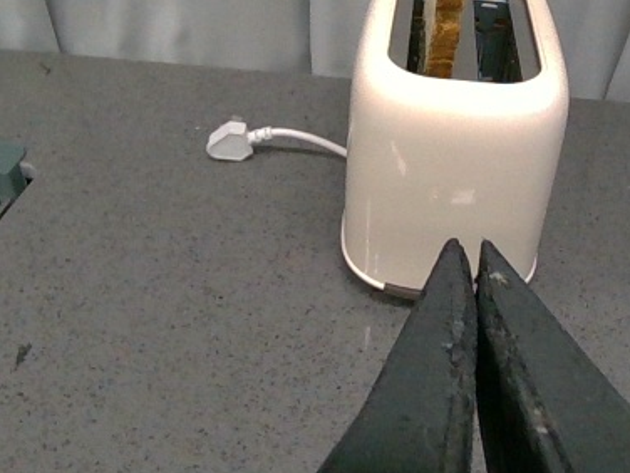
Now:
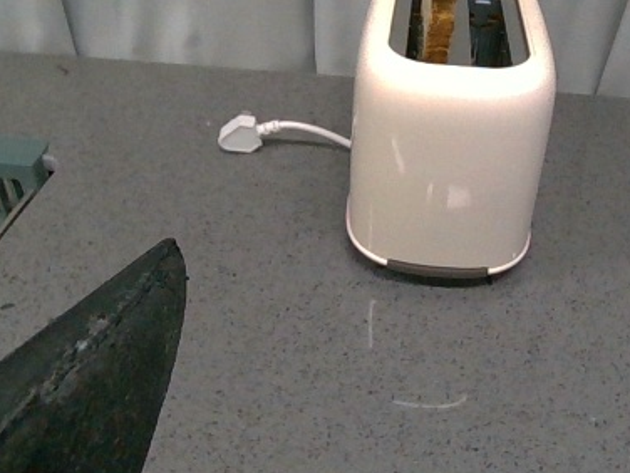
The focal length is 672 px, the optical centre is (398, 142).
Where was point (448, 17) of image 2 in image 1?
[453, 27]
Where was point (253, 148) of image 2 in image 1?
[244, 156]
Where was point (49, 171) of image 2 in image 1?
[27, 179]
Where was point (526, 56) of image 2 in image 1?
[537, 69]
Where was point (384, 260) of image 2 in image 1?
[381, 284]
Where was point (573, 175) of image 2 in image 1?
[582, 187]
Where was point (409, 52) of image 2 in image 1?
[410, 61]
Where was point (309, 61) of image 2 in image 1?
[304, 60]
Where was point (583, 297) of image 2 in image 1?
[593, 324]
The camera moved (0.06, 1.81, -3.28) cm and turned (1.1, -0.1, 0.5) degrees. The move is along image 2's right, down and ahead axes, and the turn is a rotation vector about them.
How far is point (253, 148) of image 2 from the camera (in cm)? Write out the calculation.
Match in image 1: (244, 156)
Lens distortion: small
Corrected for the turn = (244, 156) rotated by (-1.1, 0.1, -0.5) degrees = (245, 170)
Shift in y = 170 - 148 = 22 px
Pixels from centre = 170 - 142 = 28 px
Depth = (focal length * move down - pixels from centre * move ahead) / shift = (672 * 1.81 - 28 * (-3.28)) / 22 = (1216.32 - (-91.84)) / 22 = 1308.16 / 22 = 59.5 cm
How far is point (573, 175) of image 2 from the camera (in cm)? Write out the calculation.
Match in image 1: (582, 187)
Lens distortion: small
Corrected for the turn = (582, 187) rotated by (-1.1, 0.1, -0.5) degrees = (584, 198)
Shift in y = 198 - 175 = 23 px
Pixels from centre = 198 - 142 = 56 px
Depth = (focal length * move down - pixels from centre * move ahead) / shift = (672 * 1.81 - 56 * (-3.28)) / 23 = (1216.32 - (-183.68)) / 23 = 1400 / 23 = 60.9 cm
